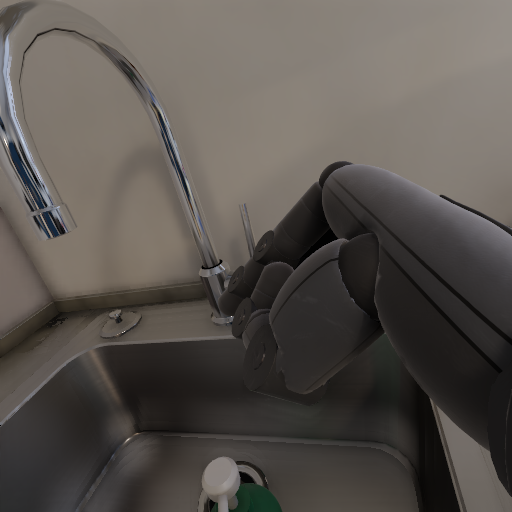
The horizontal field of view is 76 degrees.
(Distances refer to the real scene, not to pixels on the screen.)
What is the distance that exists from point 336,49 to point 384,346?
1.089 ft

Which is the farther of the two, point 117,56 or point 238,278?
point 117,56

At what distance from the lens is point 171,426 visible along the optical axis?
515 millimetres

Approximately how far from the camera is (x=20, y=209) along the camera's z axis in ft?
1.870

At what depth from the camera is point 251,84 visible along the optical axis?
393 millimetres

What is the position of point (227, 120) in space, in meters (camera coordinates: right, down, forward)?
(-0.037, -0.175, 0.418)

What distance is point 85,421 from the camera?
1.563ft

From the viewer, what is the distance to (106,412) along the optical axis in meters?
0.505

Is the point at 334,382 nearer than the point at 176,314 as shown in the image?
Yes

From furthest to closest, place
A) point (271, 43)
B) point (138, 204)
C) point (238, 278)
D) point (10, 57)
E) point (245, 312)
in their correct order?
point (138, 204) > point (271, 43) > point (10, 57) > point (238, 278) > point (245, 312)

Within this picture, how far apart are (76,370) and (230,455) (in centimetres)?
25.5

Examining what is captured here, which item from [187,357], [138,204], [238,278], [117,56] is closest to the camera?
[238,278]

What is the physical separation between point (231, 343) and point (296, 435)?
165 mm

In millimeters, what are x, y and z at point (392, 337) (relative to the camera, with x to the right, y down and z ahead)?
(30, 18, 72)

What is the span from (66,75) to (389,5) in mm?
412

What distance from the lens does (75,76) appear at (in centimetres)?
44.2

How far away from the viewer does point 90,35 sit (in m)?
0.269

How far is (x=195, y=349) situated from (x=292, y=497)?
21.1cm

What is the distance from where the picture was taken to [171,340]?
44.8 centimetres

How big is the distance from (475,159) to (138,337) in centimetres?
49.2

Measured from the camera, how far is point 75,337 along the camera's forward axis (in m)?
0.524

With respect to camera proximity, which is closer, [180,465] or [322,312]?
[322,312]

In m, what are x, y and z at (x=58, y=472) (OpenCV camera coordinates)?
(-0.261, 0.286, 0.427)
